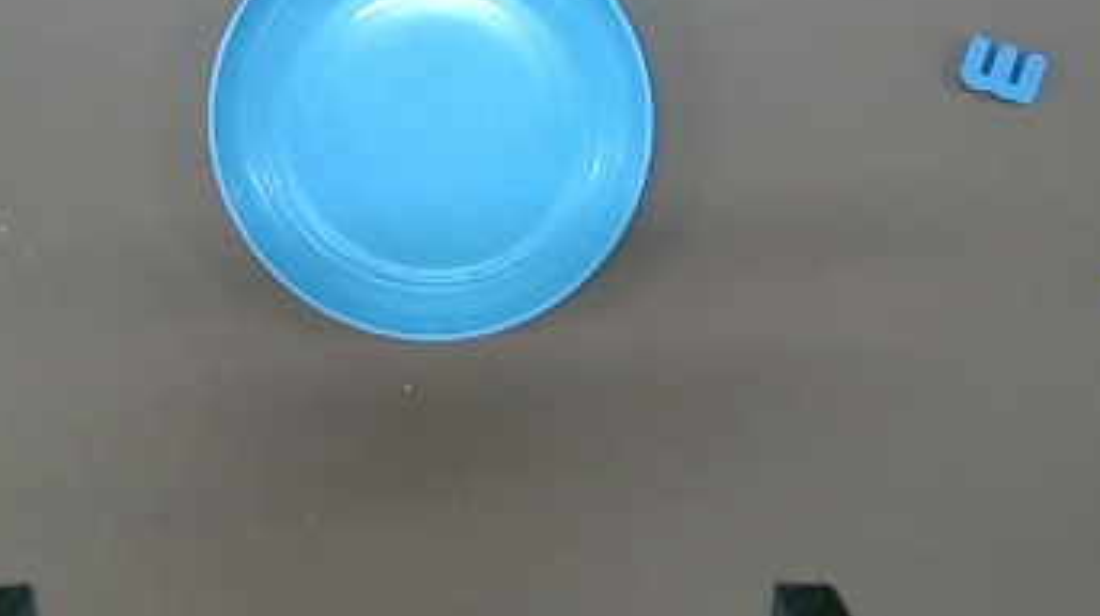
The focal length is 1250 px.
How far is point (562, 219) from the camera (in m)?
0.570
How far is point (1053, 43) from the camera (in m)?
0.569
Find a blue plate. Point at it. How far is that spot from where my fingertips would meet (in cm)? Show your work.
Where the fingertips would meet: at (409, 612), depth ≈ 16.4 cm
Blue plate: at (431, 120), depth ≈ 57.1 cm
Forward = object depth - fingertip depth = 57.1 - 16.4 = 40.7 cm
Right of the fingertips ≈ -1.5 cm
Down from the fingertips ≈ -7.2 cm
Straight-line distance = sqrt(forward^2 + right^2 + down^2) = sqrt(40.7^2 + (-1.5)^2 + (-7.2)^2) = 41.4 cm
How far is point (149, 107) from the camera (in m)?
0.578
